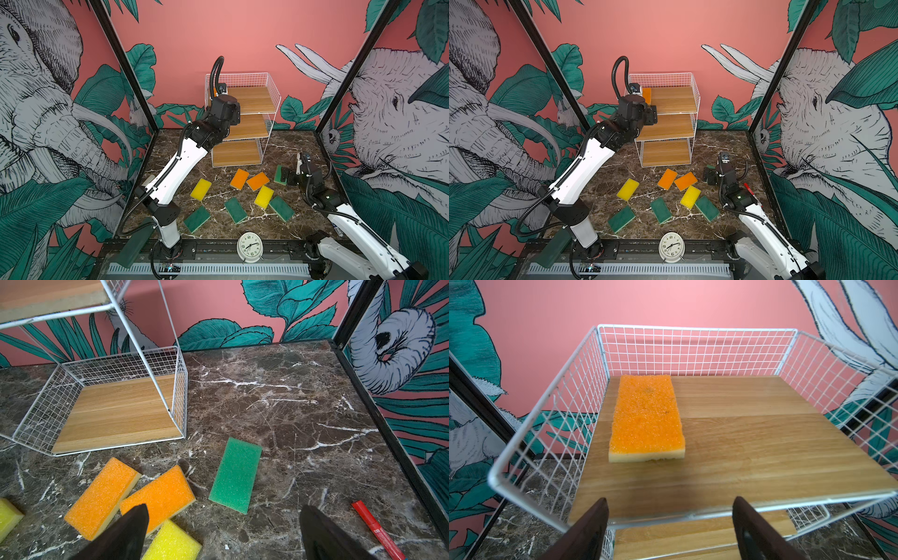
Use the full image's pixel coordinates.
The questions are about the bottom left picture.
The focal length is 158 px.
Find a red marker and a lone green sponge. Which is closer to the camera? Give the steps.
Red marker: pixel (375, 529), depth ≈ 23.4 cm
Lone green sponge: pixel (235, 474), depth ≈ 28.6 cm
Compare the depths: 23.4 < 28.6
Closer to the camera: red marker
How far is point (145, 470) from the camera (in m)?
0.324
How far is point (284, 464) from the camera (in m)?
0.304
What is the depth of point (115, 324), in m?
0.475
